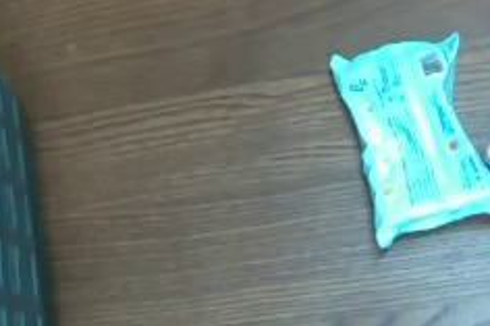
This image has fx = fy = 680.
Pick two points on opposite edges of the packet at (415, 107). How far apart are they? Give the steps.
Actual size ≈ 11.8 cm
Endpoints: (399, 43), (446, 222)
Size in the image = sqrt((446 - 399)^2 + (222 - 43)^2) = 185 px
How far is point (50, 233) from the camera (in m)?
0.447
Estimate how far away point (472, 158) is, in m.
0.390
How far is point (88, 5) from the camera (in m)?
0.505
